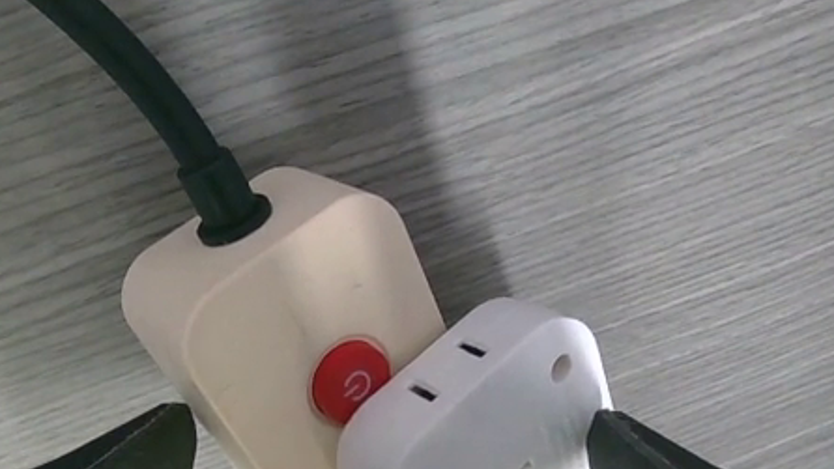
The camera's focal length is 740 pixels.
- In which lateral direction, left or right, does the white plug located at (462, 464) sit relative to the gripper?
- Right
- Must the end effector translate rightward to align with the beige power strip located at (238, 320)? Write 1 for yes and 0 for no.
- 0
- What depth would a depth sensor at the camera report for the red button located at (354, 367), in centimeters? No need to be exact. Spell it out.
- Thirteen centimetres
